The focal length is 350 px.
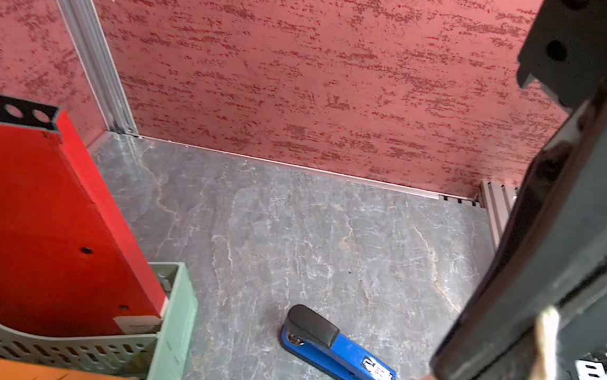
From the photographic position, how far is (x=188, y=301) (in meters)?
0.461

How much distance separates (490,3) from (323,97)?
30.5 cm

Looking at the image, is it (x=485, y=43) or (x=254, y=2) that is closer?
(x=485, y=43)

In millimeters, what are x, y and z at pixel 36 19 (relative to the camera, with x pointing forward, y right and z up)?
(610, -366, 224)

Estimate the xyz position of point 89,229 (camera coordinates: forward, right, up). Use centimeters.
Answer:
(28.6, -14.6, -2.8)

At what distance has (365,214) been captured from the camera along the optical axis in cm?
61.4

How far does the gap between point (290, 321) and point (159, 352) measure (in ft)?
0.430

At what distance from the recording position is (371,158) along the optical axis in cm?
71.7

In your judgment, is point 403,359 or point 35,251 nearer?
point 35,251

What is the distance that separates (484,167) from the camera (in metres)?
0.664

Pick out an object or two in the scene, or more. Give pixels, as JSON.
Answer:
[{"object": "thin drawstring cord", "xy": [542, 349]}]

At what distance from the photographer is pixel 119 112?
2.498 feet

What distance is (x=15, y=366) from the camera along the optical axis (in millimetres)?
200

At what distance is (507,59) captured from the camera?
20.76 inches

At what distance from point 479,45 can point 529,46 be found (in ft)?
1.659

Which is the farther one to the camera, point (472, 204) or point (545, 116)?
point (472, 204)

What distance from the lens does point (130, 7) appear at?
25.43 inches

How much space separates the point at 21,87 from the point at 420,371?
663 millimetres
